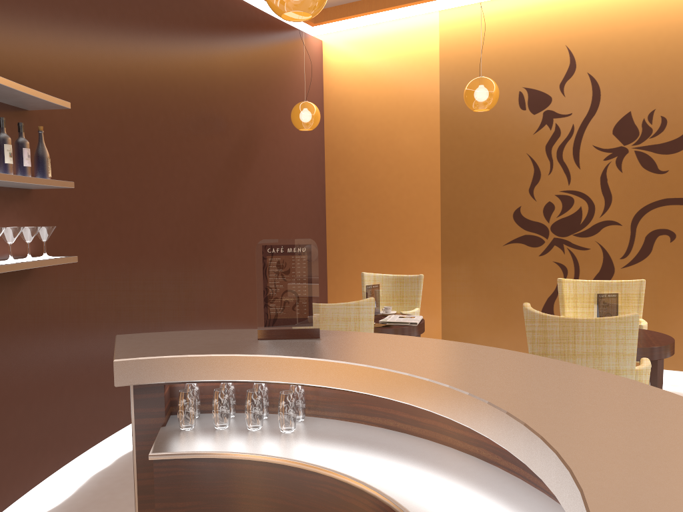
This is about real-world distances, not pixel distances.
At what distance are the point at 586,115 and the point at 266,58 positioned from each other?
3.33 m

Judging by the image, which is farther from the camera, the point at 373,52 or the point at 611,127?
the point at 373,52

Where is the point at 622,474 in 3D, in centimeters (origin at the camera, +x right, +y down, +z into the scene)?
(53, 41, 112)

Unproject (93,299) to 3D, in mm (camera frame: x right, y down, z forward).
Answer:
(-1667, 294, 3979)

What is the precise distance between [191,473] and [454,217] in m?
5.06

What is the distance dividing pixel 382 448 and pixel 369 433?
14cm

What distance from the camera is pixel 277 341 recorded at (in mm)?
2399

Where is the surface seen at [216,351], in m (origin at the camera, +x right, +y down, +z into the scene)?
(-0.47, 0.36, 2.25)

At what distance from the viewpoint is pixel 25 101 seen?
3.10m

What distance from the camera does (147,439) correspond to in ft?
7.32

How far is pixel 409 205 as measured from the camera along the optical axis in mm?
6860

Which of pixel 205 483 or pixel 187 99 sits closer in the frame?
pixel 205 483

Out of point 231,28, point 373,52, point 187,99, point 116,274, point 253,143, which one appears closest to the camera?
point 116,274

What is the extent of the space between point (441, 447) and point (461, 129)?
198 inches

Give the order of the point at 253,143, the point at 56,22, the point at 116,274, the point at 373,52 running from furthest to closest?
the point at 373,52 → the point at 253,143 → the point at 116,274 → the point at 56,22

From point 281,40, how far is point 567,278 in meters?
3.99

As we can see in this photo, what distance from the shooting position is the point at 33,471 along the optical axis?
11.0 feet

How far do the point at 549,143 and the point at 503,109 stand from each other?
2.01 ft

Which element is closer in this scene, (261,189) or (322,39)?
(261,189)

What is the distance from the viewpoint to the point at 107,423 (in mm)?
4128

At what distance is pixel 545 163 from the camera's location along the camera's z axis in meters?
6.08

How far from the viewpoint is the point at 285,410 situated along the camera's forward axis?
212 centimetres

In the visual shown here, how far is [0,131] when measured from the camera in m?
2.92
